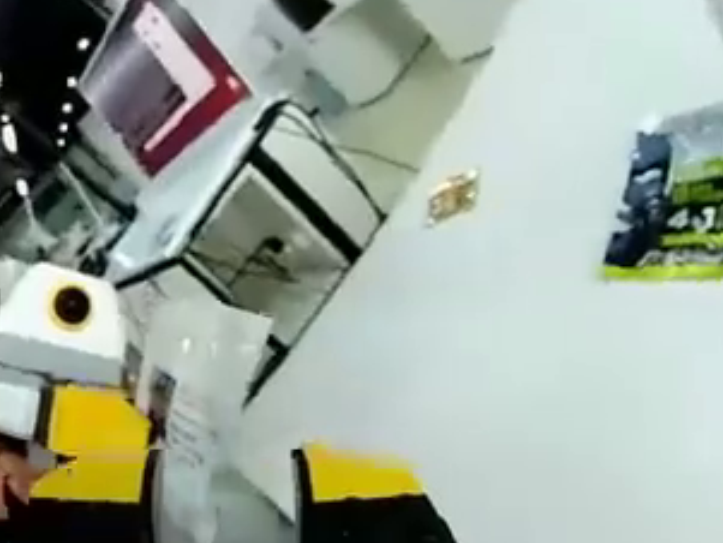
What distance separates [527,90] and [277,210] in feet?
5.247

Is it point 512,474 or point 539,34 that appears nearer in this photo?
point 512,474

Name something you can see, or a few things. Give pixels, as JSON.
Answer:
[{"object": "sachet", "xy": [683, 203]}, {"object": "counter", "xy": [700, 452]}]

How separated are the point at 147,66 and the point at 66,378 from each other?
542 mm

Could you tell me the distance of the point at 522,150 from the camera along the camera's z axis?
0.504m

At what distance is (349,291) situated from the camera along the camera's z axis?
0.545m

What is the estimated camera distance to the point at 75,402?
16.5cm

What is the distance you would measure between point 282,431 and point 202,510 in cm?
32.0

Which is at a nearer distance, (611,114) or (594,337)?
(594,337)

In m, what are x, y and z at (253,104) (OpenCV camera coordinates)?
(-0.126, -0.202, 0.583)

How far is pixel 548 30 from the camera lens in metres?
0.649

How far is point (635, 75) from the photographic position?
43.9 centimetres

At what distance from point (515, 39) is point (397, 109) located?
2.580m

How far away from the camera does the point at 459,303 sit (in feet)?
1.353

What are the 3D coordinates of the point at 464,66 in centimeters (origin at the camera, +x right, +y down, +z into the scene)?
(68.2, -121.1, 289.3)

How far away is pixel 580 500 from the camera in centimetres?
23.1

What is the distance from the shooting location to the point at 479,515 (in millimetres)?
264

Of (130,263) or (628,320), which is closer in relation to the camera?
(628,320)
